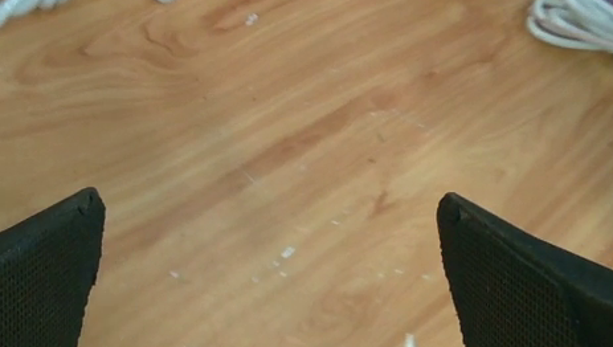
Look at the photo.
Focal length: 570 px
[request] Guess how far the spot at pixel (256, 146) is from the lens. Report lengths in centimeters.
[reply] 35.7 centimeters
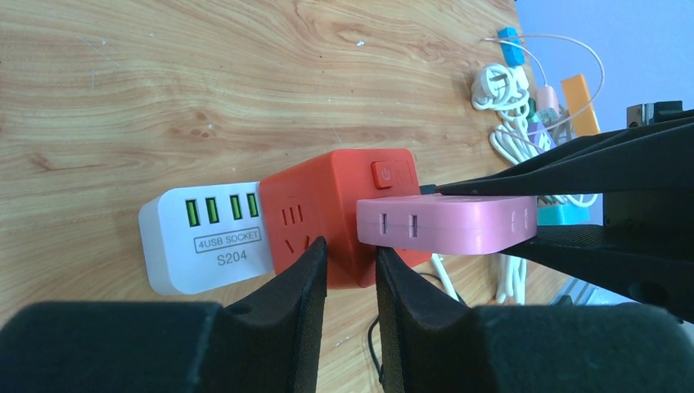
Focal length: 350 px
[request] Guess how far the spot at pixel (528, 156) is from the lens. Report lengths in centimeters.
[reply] 49.5 centimeters
